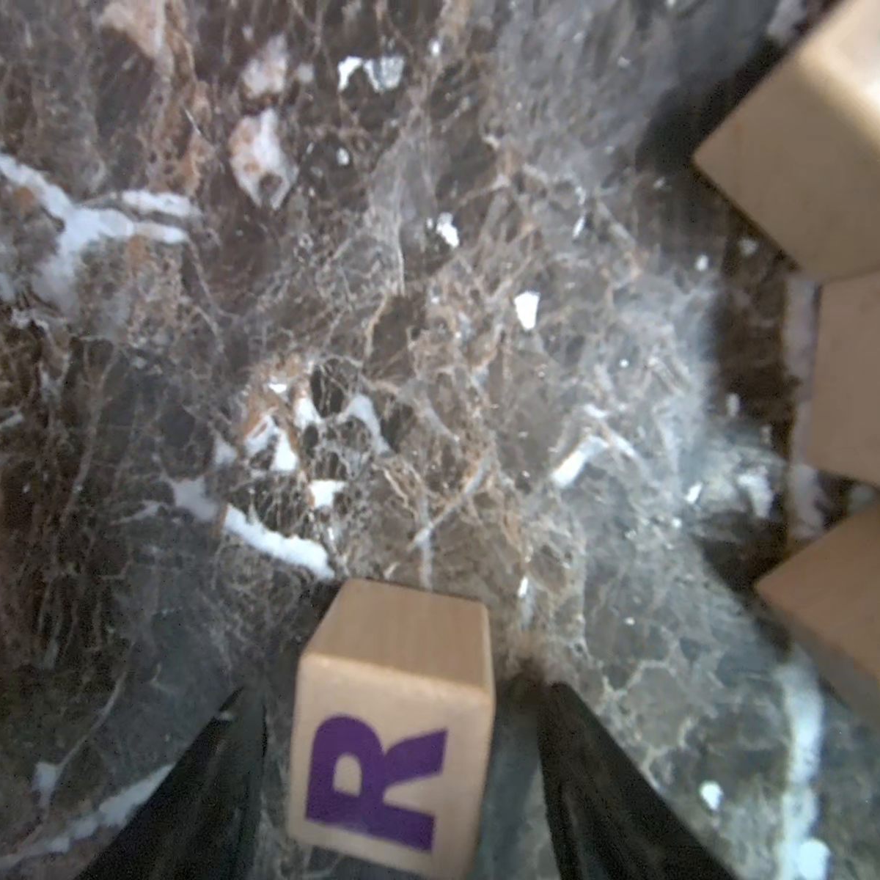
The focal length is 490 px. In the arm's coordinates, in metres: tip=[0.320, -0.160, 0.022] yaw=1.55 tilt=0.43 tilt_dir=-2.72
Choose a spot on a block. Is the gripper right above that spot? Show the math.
Block: pixel (395, 683)
Where the gripper would land: (396, 706)
Offset right in the image ≈ 0.005 m
Offset up in the image ≈ 0.018 m
Image right, in the arm's axes = (cos(yaw), sin(yaw)) = (cos(1.55), sin(1.55)) = (0.021, 1.000)
Image up, in the arm's axes = (-sin(yaw), cos(yaw)) = (-1.000, 0.021)
Move = offset right × image right + offset up × image up = 0.005 × (0.021, 1.000) + 0.018 × (-1.000, 0.021) = (-0.018, 0.005) m
New position = tip + move = (0.320, -0.160) + (-0.018, 0.005) = (0.302, -0.155) m
Length of the move = √((-0.018)² + 0.005²) = 0.019 m
Lined up (within 0.02 m)? 0.019 < 0.02, so yes
